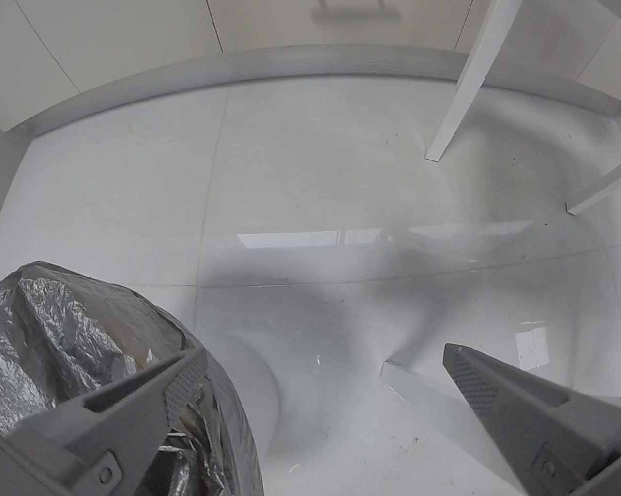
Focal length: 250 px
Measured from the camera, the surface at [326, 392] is 31 centimeters away.
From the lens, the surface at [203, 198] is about 41 centimeters away.
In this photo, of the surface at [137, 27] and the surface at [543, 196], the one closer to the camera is the surface at [137, 27].
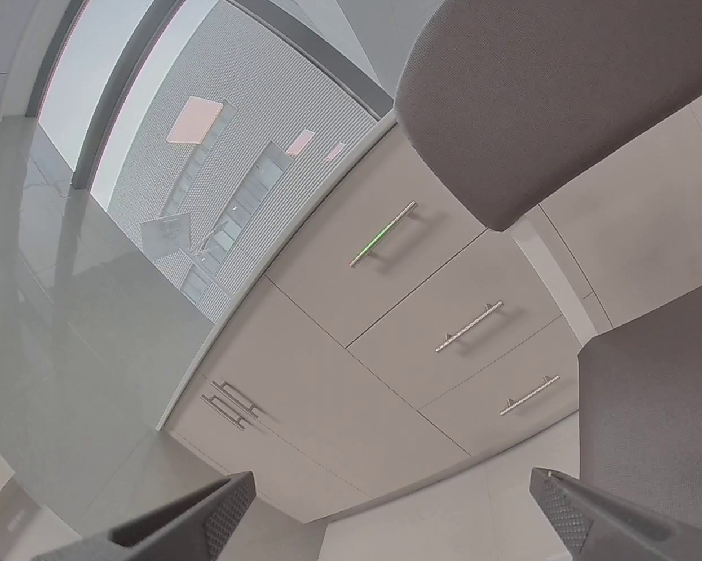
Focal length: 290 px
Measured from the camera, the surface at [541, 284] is 45 centimeters away.
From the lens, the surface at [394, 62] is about 80 centimeters away.
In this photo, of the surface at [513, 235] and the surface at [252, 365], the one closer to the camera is the surface at [513, 235].
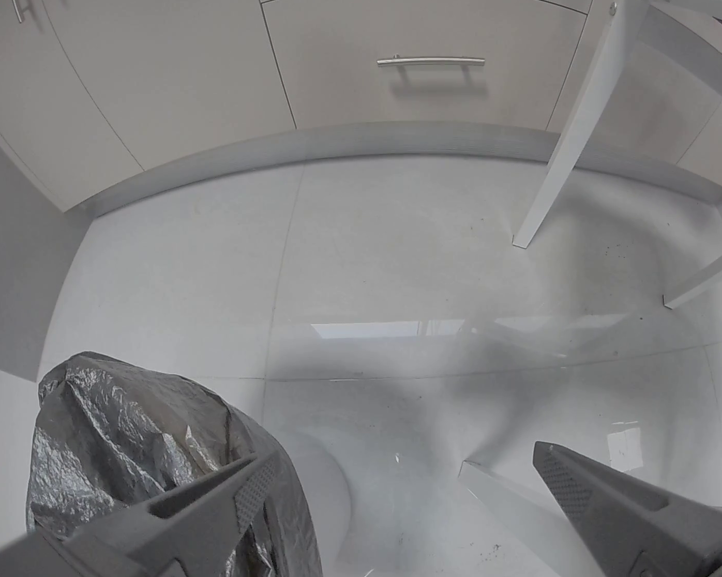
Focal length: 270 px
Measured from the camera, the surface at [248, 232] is 50 centimeters away.
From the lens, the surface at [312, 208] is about 51 centimeters away.
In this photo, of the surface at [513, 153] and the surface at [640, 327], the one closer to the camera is the surface at [640, 327].
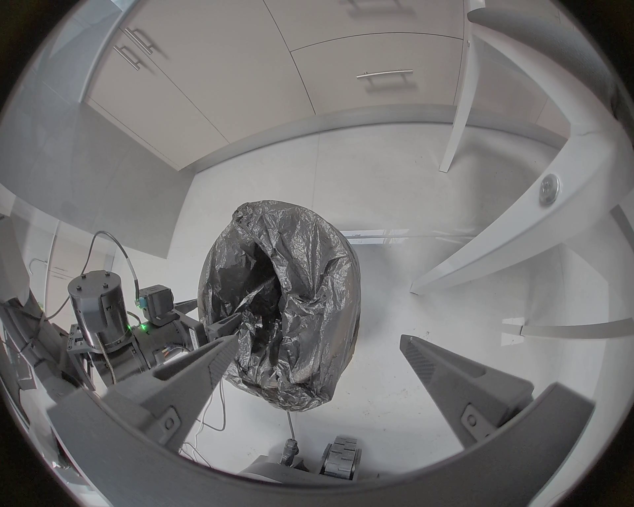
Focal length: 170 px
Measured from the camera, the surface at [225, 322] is 21 centimeters away.
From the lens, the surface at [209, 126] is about 49 centimeters away.
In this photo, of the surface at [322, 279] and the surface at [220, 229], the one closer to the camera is the surface at [322, 279].
